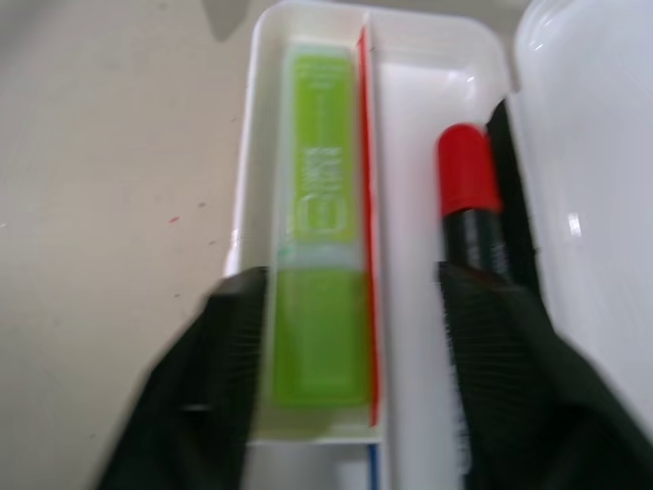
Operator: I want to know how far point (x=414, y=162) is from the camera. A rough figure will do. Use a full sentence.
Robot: The depth at point (x=414, y=162) is 6 inches.
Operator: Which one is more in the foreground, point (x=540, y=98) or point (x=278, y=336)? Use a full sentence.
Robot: Comparing point (x=540, y=98) with point (x=278, y=336), the nearer to the camera is point (x=278, y=336).
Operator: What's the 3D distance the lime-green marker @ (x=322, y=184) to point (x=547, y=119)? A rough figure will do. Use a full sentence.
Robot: The lime-green marker @ (x=322, y=184) and point (x=547, y=119) are 3 inches apart.
